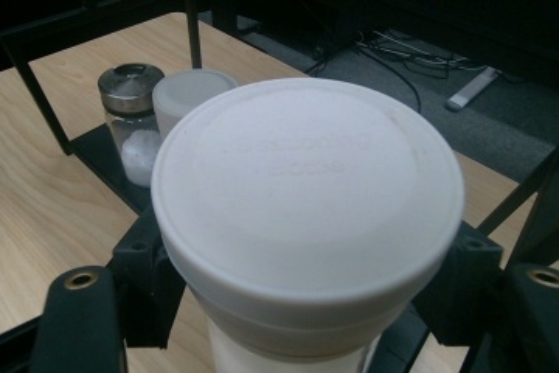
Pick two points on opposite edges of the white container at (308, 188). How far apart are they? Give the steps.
Real size: about 5.1 cm
Edges: (159, 225), (458, 225)
Apparent size = 458 - 159 = 299 px
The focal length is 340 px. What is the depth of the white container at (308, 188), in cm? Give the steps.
Depth = focal length * real size / apparent size = 340 * 5.1 / 299 = 5.8 cm
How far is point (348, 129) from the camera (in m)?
0.070
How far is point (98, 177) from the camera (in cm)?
35.1
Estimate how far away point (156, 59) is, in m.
0.508
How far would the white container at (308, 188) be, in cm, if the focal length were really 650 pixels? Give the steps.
Depth = focal length * real size / apparent size = 650 * 5.1 / 299 = 11.1 cm
